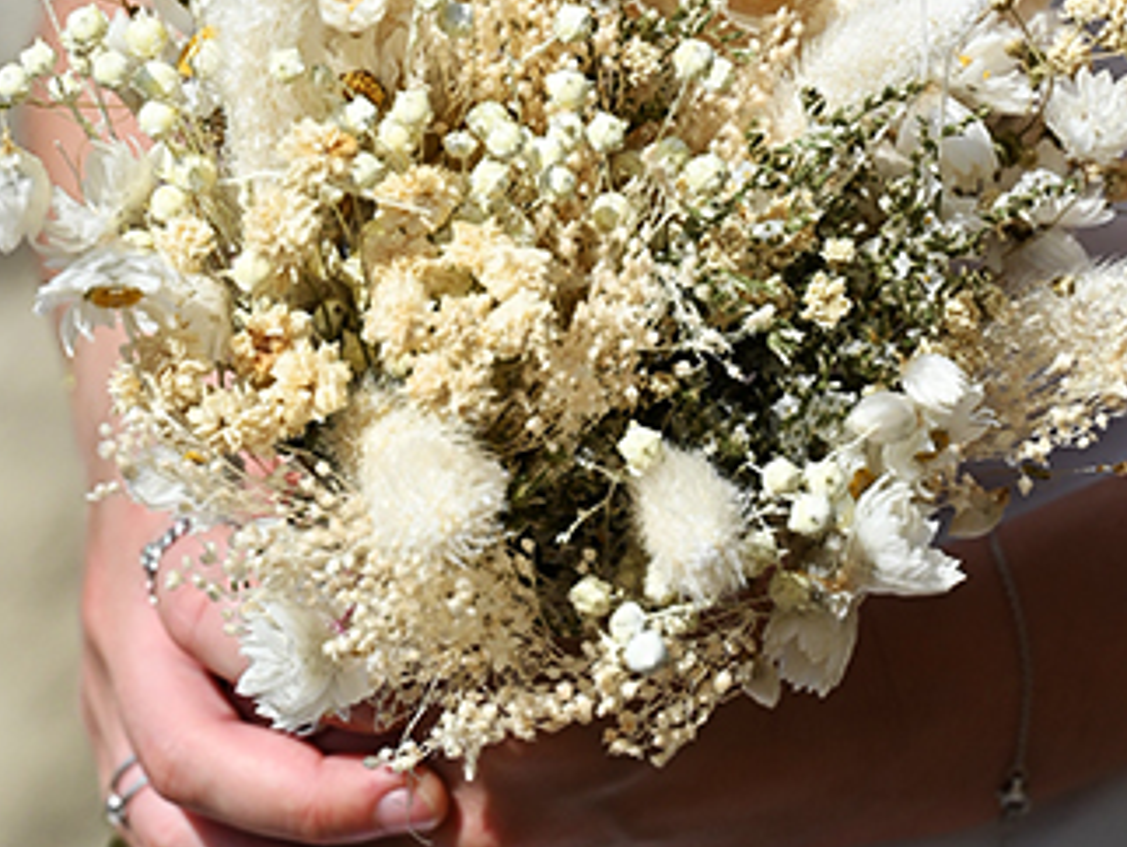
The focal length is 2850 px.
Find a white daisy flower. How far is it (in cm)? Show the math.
Position in the image: (134, 302)
Edges: (43, 288), (225, 316)
Size in the image = √((225 - 43)² + (316 - 288)²) = 184 px
True size ≈ 3.2 cm
Depth = focal length · true size / size in the image = 2850 · 3.2 / 184 = 49.6 cm
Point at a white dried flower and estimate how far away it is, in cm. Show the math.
Position in the image: (425, 484)
Edges: (365, 411), (481, 547)
Size in the image = √((481 - 365)² + (547 - 411)²) = 179 px
True size ≈ 3.0 cm
Depth = focal length · true size / size in the image = 2850 · 3.0 / 179 = 47.8 cm
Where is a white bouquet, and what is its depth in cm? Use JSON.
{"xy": [582, 169], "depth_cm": 49.8}
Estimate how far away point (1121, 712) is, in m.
0.654
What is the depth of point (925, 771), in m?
0.642
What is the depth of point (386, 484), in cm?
47.7
